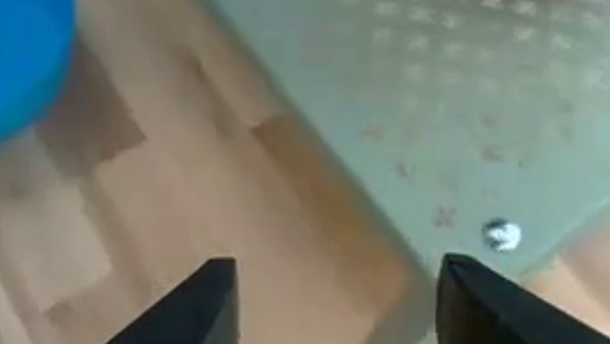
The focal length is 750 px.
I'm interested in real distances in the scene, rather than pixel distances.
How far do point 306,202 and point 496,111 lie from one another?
145 millimetres

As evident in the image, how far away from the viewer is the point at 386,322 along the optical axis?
0.32 meters

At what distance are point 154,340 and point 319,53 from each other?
0.16 m

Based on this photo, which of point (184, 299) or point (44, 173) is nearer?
point (184, 299)

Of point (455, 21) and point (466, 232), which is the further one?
point (455, 21)

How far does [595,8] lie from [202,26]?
208 millimetres

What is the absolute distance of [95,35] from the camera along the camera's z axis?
379mm

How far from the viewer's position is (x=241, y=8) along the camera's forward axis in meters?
0.23

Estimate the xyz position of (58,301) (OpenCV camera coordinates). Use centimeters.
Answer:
(-10.6, 5.6, 31.9)

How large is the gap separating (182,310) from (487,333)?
3.5 centimetres

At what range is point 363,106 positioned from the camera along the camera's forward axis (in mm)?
218

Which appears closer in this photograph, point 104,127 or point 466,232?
point 466,232

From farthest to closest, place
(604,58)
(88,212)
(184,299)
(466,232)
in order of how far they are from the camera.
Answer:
1. (88,212)
2. (604,58)
3. (466,232)
4. (184,299)

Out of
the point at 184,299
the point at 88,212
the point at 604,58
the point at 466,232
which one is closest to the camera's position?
the point at 184,299

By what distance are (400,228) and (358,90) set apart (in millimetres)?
44

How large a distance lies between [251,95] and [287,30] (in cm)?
14.9

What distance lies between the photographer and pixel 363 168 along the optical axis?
209 millimetres

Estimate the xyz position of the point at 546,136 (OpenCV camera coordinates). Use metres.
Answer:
(0.070, -0.010, 0.221)

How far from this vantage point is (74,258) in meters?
0.33

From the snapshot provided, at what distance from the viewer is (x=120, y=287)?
12.79 inches

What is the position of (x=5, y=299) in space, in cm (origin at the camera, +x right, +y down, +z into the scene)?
(-12.9, 5.5, 31.6)

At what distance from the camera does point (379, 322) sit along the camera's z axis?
0.33 m

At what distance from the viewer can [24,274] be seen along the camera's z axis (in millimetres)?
322
